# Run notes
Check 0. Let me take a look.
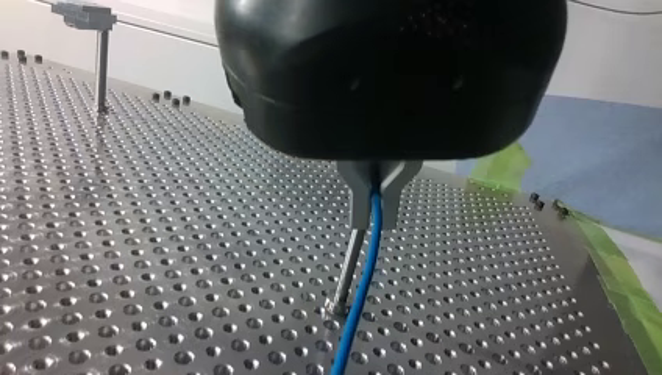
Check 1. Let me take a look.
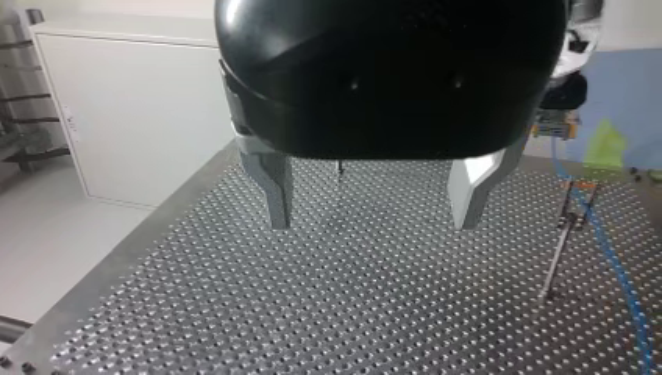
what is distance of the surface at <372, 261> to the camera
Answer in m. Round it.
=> 0.67 meters
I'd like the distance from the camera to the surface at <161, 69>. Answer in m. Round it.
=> 1.54 meters
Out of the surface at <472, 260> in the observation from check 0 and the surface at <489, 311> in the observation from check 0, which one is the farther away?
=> The surface at <472, 260> in the observation from check 0
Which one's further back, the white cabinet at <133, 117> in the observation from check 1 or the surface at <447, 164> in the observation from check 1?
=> The white cabinet at <133, 117> in the observation from check 1
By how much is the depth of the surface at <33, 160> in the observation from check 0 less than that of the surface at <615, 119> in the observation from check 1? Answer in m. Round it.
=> 0.71 meters
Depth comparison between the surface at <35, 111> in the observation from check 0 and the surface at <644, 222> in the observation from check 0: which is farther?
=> The surface at <644, 222> in the observation from check 0
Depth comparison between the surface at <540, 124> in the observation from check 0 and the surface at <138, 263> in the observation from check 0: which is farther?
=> The surface at <540, 124> in the observation from check 0
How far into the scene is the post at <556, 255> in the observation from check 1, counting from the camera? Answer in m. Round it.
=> 0.58 meters
